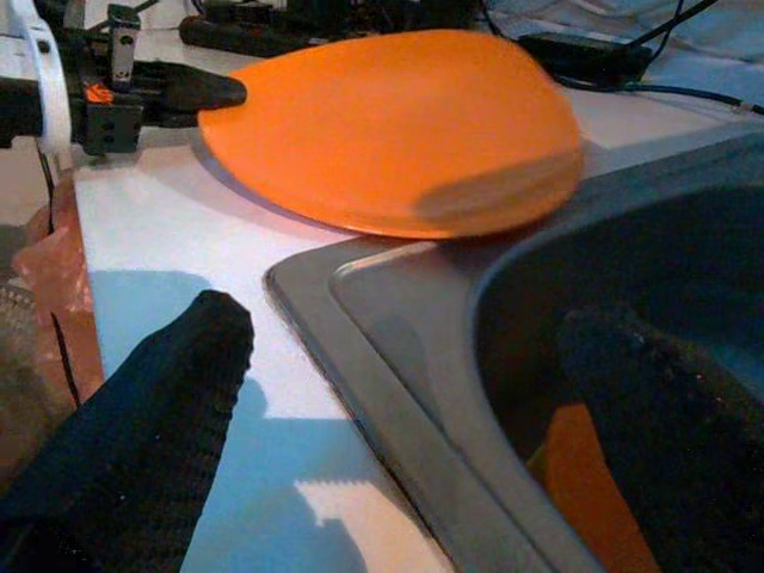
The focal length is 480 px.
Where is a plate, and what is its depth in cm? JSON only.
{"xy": [394, 125], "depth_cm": 31.0}
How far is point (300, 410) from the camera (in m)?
0.161
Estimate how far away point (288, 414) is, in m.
0.160
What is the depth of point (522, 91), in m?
0.335
